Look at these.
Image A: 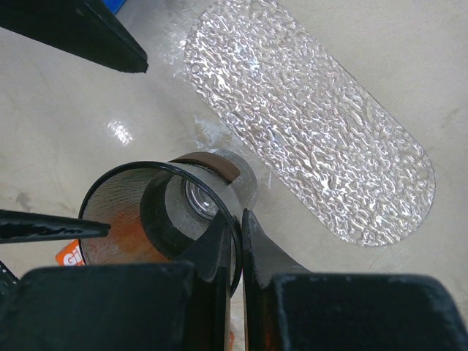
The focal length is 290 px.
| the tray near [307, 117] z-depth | 279 millimetres. |
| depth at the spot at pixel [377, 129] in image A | 273 millimetres. |
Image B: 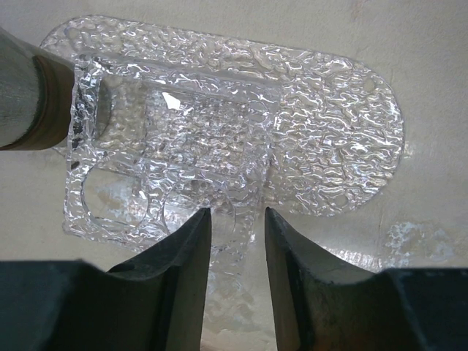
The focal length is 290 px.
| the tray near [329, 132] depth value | 209 millimetres. |
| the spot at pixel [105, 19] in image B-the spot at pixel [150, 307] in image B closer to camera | The spot at pixel [150, 307] in image B. |
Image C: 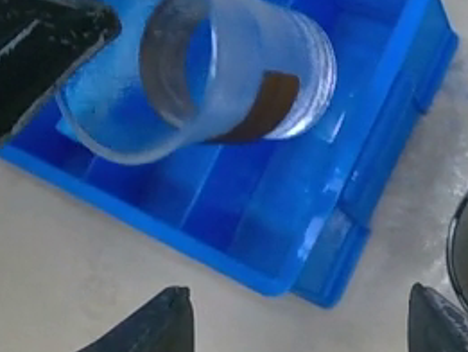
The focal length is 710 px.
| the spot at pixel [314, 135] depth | 461 millimetres. |
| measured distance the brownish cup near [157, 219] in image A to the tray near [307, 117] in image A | 173 millimetres. |
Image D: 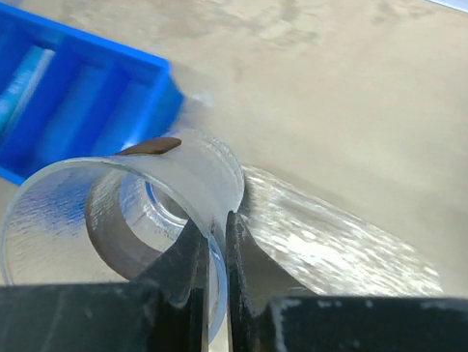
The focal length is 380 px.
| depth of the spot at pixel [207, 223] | 127 millimetres. |
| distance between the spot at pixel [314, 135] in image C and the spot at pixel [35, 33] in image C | 230 millimetres. |
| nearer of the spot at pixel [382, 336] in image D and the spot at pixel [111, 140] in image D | The spot at pixel [382, 336] in image D. |
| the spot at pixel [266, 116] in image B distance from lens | 213 millimetres. |
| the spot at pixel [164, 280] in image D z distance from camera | 82 millimetres. |
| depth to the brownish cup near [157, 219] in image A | 190 millimetres. |
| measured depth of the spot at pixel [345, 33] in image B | 201 millimetres. |
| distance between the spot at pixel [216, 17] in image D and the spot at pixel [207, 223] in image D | 469 millimetres. |
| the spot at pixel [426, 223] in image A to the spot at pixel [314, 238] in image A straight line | 107 millimetres. |
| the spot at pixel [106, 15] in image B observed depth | 220 millimetres. |
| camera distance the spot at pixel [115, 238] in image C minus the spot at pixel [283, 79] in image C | 213 millimetres. |
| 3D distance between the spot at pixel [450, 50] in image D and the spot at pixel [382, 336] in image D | 538 millimetres. |
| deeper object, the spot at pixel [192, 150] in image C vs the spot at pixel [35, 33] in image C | The spot at pixel [192, 150] in image C. |
